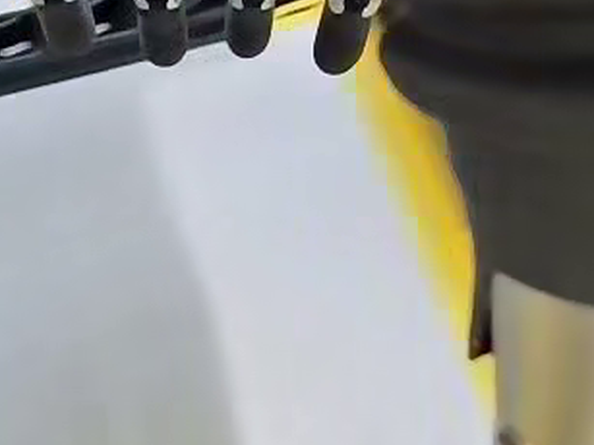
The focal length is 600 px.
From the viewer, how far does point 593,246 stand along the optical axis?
0.072 meters

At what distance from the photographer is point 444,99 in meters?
0.068

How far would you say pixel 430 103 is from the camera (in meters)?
0.070

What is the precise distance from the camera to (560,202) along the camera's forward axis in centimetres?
7.0

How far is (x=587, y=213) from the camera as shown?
70mm

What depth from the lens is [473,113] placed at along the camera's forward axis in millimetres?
67

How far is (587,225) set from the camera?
71mm

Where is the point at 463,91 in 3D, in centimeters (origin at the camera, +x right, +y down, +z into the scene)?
(1.7, -1.4, 6.7)

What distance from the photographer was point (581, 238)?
0.072 m

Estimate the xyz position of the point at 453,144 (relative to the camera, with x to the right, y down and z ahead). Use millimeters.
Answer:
(17, -9, 74)

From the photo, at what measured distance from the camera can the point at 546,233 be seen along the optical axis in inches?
2.88

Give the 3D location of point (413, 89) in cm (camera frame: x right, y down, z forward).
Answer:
(1.3, -1.5, 7.2)
